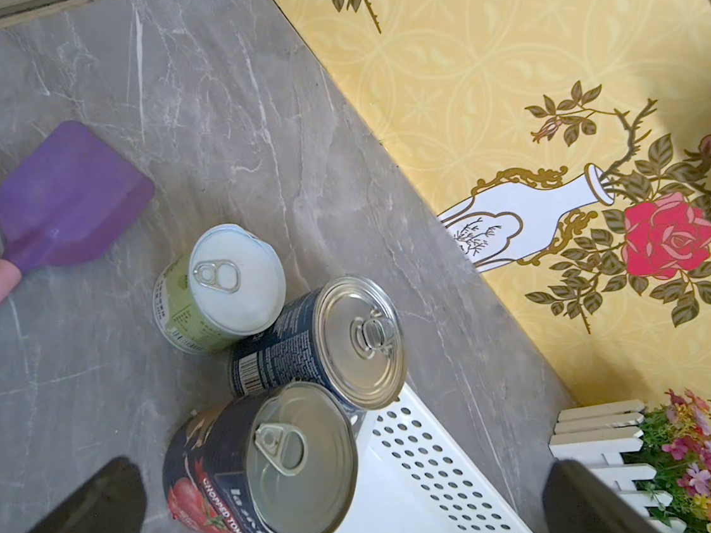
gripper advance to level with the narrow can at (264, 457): 82 mm
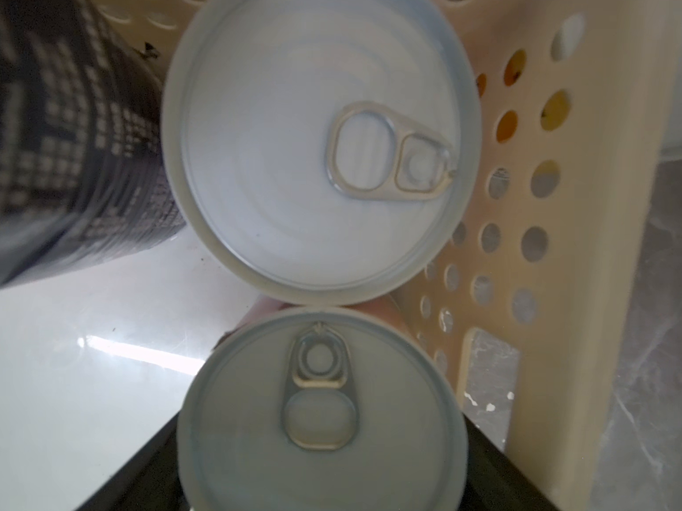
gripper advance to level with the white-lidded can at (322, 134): 14 mm
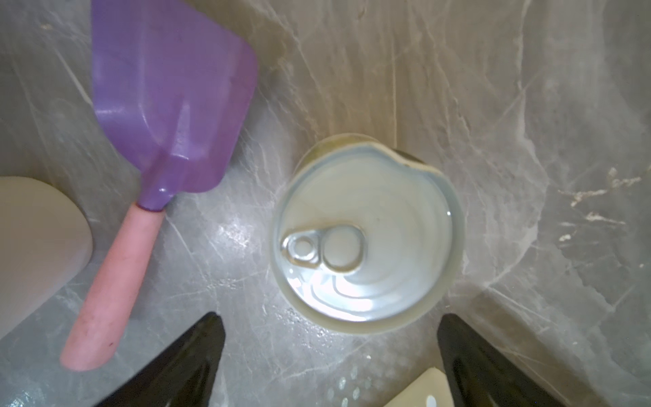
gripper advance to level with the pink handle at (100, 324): 26 mm
